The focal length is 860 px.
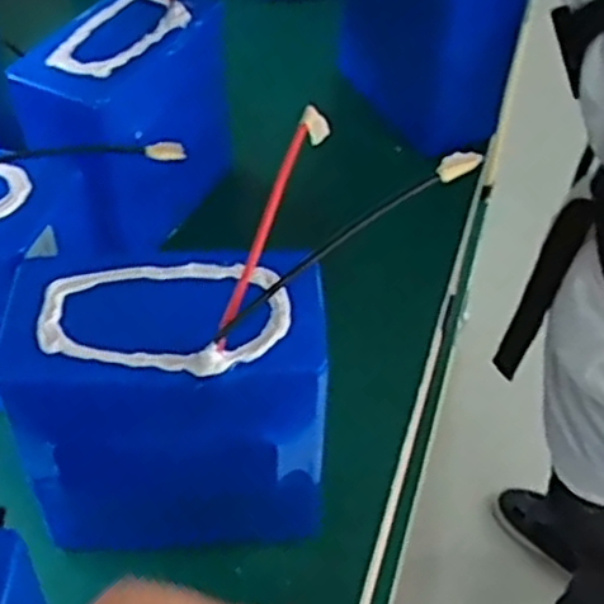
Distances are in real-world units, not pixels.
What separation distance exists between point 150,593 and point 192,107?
1.219ft

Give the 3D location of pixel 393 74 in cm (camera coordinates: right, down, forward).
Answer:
(7.2, -18.0, 67.5)

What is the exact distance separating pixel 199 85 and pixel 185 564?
296mm

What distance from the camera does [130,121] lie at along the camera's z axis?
51.6cm

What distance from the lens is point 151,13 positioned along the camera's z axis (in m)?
0.536

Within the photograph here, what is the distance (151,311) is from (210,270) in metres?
0.033

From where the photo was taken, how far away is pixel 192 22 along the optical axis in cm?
53.3

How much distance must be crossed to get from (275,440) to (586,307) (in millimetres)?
469

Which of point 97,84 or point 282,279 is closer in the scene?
point 282,279

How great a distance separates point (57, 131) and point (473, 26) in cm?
30.0

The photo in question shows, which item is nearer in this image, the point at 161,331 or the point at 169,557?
the point at 161,331

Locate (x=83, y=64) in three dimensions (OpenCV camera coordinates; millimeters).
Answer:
(-131, -142, 503)

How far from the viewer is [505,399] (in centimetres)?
151.9

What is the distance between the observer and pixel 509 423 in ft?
5.061

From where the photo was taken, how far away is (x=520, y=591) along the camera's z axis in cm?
137.5

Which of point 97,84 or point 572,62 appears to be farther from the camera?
point 572,62

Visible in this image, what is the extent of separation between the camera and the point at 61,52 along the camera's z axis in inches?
20.04

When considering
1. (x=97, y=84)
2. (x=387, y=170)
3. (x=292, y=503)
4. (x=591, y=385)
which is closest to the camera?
(x=292, y=503)

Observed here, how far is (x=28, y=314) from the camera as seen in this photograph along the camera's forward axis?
0.373 metres

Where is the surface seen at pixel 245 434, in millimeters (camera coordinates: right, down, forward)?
(-25, 57, 377)

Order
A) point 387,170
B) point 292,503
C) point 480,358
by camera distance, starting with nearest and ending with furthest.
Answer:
point 292,503, point 387,170, point 480,358

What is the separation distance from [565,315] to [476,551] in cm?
72.7

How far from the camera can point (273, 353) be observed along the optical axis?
0.365 m
